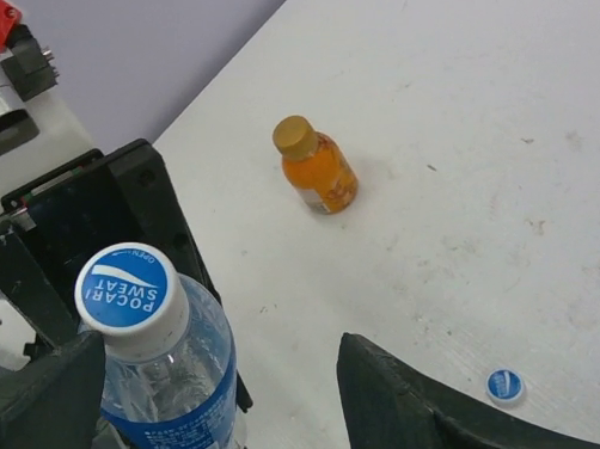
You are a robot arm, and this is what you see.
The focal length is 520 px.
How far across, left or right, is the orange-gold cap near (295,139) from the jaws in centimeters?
6.8 to the right

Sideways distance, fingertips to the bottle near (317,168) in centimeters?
9.3 to the right

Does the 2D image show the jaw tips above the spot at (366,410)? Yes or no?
yes

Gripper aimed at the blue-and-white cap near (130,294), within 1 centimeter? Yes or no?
no

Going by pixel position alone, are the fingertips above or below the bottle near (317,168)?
below

